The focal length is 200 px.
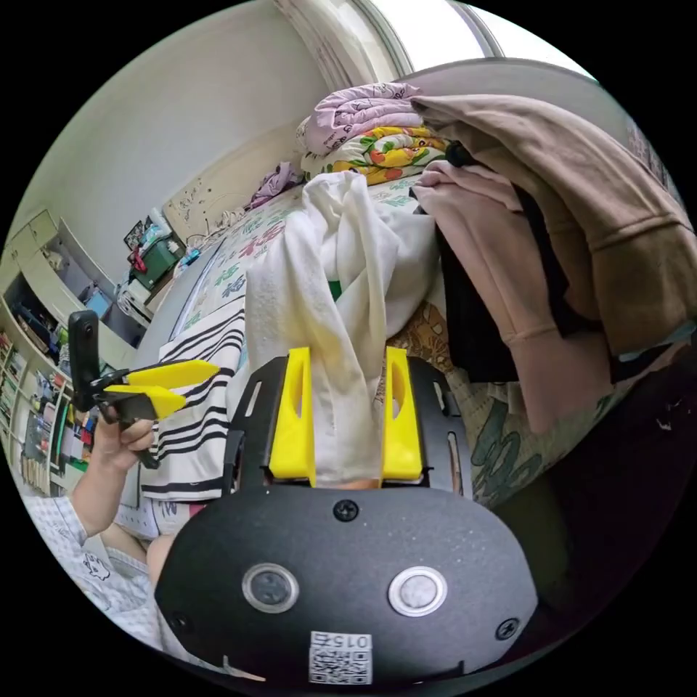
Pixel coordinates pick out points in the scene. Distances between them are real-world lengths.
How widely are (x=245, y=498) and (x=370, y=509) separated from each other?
36mm

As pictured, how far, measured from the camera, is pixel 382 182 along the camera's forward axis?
786mm

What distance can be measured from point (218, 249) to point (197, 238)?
827mm

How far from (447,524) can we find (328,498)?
0.112 feet

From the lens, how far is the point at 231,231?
136.4cm

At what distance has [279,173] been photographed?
144.9 cm

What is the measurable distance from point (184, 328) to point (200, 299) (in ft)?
0.53

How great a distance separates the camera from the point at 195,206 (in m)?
1.56

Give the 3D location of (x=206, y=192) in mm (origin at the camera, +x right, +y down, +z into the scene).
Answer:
(-1548, -1767, 1506)

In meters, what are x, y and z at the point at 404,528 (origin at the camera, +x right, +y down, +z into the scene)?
(0.015, 0.046, 0.040)

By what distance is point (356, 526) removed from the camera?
41mm

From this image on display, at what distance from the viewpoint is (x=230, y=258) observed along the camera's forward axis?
87.4cm

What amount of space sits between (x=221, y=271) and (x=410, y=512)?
3.510ft

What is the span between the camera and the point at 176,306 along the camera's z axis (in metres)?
0.86

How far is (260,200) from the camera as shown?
5.189 ft

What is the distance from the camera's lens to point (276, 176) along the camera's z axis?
1.47 meters

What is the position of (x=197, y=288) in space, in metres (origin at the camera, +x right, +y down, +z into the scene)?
(-0.765, -0.326, 0.849)
